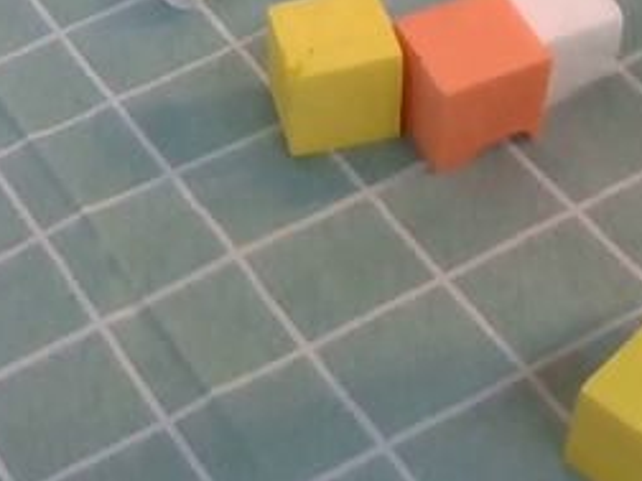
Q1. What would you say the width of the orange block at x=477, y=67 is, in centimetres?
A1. 4

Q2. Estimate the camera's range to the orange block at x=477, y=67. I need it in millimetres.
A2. 456

